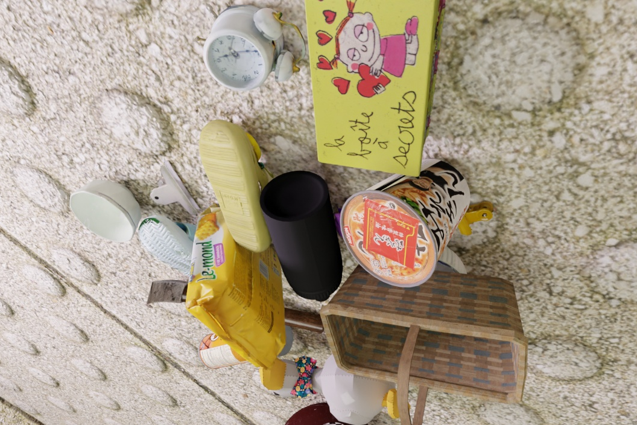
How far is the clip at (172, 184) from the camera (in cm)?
87.3
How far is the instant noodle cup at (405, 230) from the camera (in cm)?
64.4
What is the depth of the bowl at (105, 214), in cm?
92.0
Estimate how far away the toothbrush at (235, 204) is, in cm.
83.6
